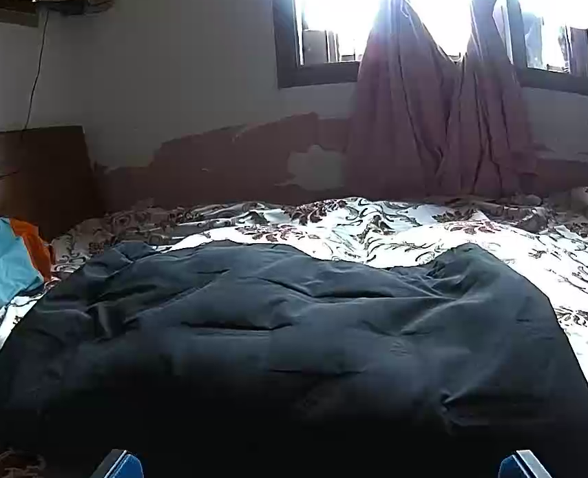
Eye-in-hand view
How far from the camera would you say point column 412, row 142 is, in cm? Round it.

134 cm

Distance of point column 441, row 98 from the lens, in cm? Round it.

130 cm

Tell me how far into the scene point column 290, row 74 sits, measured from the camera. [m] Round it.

1.44 m

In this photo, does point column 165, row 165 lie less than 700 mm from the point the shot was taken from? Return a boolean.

False

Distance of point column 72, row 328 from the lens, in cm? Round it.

34 cm

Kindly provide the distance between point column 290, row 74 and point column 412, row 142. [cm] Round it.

49 cm

